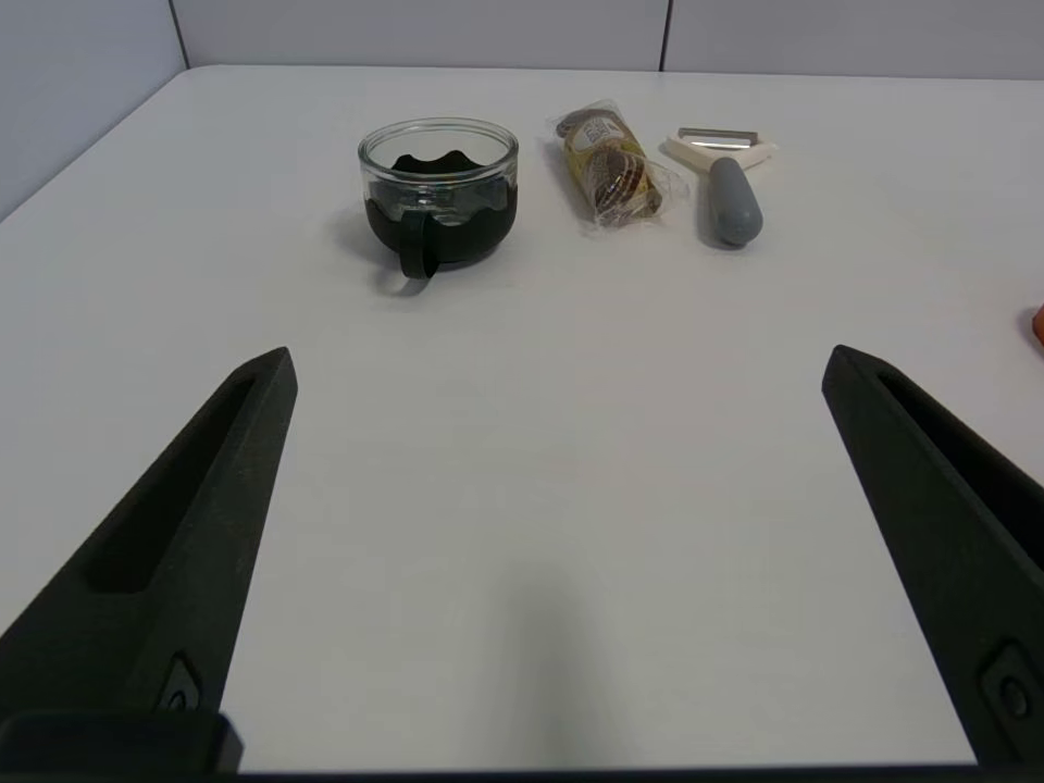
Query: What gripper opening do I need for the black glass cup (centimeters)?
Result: Approximately 7.3cm
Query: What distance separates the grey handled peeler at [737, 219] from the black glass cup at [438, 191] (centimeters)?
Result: Approximately 15.7cm
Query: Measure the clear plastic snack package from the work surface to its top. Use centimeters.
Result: Approximately 3.5cm
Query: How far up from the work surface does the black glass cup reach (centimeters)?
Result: Approximately 5.2cm
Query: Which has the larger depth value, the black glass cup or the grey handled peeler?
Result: The grey handled peeler
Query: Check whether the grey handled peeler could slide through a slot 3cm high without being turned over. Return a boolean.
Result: True
